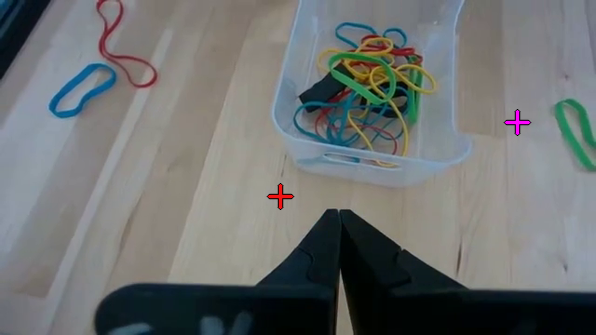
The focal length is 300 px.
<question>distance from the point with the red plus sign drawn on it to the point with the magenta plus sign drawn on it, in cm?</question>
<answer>24.8 centimeters</answer>
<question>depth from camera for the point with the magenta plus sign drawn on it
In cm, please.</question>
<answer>29.9 centimeters</answer>
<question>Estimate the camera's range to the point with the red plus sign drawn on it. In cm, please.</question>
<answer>27.3 centimeters</answer>
